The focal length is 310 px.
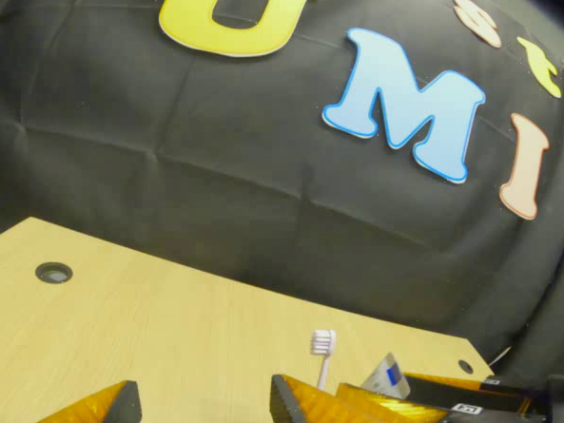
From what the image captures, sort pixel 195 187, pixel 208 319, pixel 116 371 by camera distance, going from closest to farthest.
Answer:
pixel 116 371 < pixel 208 319 < pixel 195 187

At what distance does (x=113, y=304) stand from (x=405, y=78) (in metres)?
0.785

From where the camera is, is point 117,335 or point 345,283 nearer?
point 117,335

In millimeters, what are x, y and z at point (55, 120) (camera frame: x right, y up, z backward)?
(-461, 252, -500)

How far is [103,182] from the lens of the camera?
0.559 metres

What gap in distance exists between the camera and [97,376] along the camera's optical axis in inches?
9.78

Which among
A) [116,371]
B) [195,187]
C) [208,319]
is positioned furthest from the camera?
[195,187]

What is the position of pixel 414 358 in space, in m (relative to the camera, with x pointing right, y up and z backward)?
(0.325, -0.348, -0.571)

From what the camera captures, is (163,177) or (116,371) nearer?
(116,371)

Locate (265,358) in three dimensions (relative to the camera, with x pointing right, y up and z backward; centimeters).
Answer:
(-1.4, -25.2, -41.5)

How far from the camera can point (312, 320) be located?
0.580 meters

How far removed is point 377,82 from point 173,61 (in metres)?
0.429

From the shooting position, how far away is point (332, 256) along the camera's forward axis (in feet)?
2.267

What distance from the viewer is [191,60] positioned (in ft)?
1.754

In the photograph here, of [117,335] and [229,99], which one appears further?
[229,99]

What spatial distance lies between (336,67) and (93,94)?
0.510 meters

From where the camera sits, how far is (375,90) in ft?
2.013

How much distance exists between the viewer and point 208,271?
64.9cm

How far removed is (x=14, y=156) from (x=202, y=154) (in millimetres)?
446

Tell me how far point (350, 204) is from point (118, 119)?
1.738 feet

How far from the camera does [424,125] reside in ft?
2.147

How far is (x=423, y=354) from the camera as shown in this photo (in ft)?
2.002

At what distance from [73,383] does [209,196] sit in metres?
0.465
